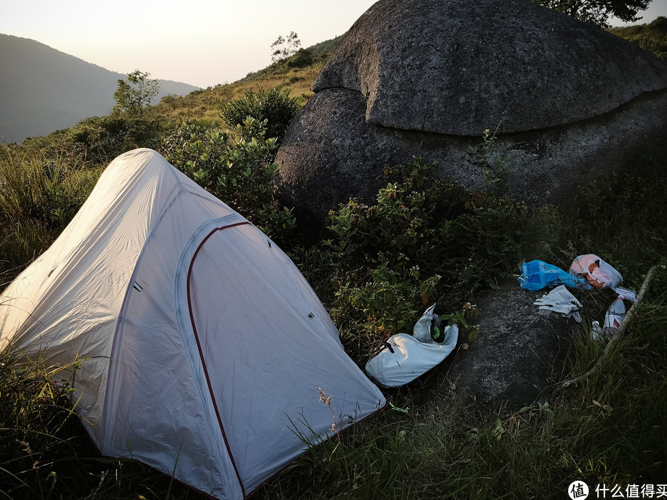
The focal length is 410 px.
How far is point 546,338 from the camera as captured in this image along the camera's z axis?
302 cm

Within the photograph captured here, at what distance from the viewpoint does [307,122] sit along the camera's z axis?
207 inches

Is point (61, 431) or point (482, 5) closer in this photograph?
point (61, 431)

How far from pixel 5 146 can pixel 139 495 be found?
657 centimetres

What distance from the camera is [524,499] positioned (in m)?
2.14

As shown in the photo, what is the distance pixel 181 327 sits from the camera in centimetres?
241

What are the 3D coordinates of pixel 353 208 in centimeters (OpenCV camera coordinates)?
(20, -42, 414)

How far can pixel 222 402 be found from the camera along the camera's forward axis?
2399mm

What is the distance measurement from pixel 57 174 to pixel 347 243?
4288 mm

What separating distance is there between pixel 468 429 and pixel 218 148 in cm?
414

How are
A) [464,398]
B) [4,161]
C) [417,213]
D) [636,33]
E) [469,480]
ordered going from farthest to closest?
[636,33], [4,161], [417,213], [464,398], [469,480]

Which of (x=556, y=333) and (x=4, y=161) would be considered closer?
(x=556, y=333)

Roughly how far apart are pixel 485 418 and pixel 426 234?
5.64 feet

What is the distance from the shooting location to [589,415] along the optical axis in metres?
2.52

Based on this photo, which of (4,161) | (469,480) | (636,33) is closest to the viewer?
(469,480)

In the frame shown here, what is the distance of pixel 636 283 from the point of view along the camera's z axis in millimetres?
3386

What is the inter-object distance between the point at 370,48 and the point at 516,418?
422 cm

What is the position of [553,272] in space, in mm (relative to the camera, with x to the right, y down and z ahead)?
(1820, 183, 3411)

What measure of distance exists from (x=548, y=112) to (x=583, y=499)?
12.1 feet

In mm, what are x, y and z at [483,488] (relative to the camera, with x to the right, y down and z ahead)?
(794, 1262, 2185)

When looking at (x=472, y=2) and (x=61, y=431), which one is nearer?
(x=61, y=431)

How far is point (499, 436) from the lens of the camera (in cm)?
241

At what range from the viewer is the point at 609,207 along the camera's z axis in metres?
4.41
